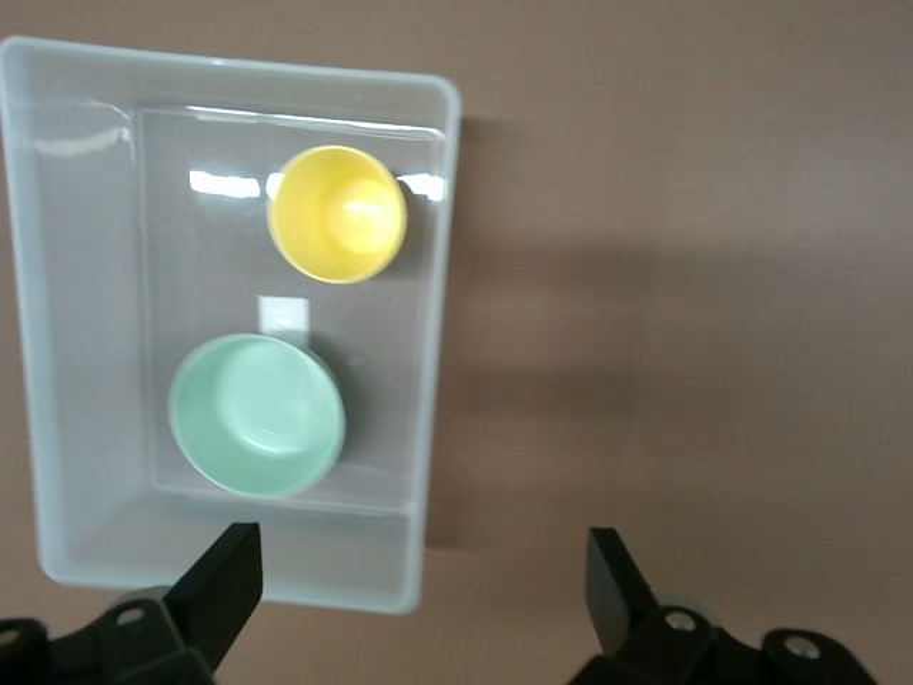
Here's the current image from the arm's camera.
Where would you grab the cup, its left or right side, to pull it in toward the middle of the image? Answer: right
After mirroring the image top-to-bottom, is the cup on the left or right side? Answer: left
